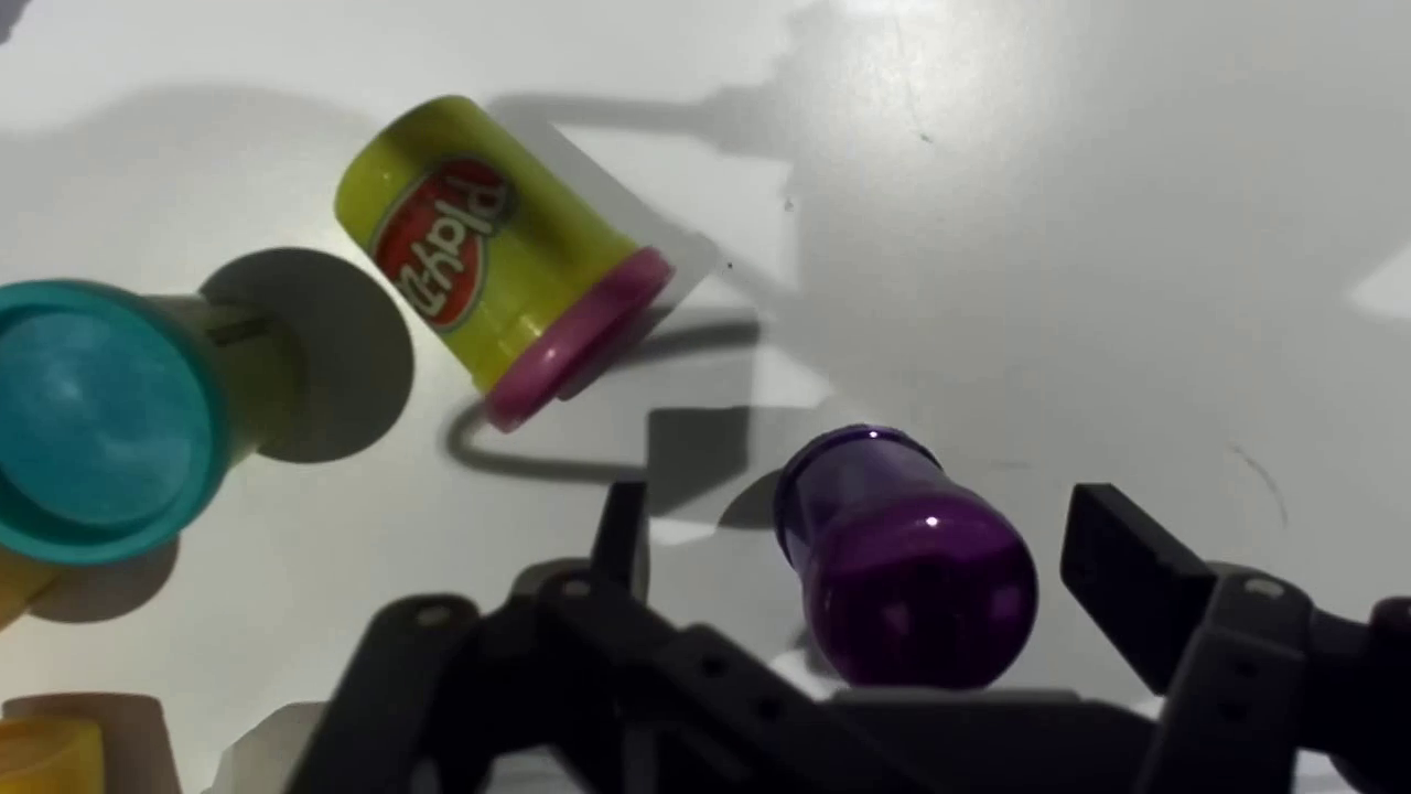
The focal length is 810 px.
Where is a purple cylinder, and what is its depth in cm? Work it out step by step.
Position in the image: (915, 585)
Endpoints: (802, 595), (1010, 523)
Apparent size = √((1010 − 802)² + (595 − 523)²) = 220 px
Actual size ≈ 3.9 cm
Depth = focal length × actual size / apparent size = 810 × 3.9 / 220 = 14.4 cm
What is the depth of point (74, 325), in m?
0.141
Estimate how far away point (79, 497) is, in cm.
14.9
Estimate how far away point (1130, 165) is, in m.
0.197
